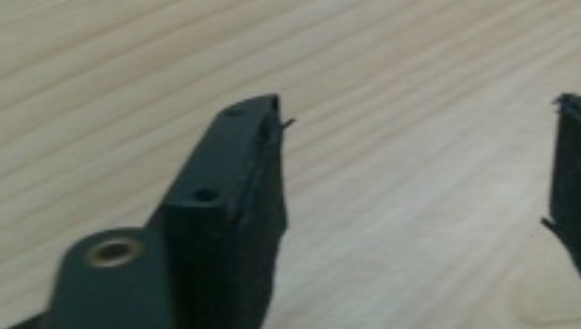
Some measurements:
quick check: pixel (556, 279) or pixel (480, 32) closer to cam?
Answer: pixel (556, 279)
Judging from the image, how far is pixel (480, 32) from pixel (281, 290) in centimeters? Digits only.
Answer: 10.0
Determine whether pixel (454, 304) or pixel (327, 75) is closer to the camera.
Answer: pixel (454, 304)
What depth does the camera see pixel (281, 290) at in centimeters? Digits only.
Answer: 15.1
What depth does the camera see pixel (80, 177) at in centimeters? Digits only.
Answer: 16.6
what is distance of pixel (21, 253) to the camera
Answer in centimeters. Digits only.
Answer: 15.7
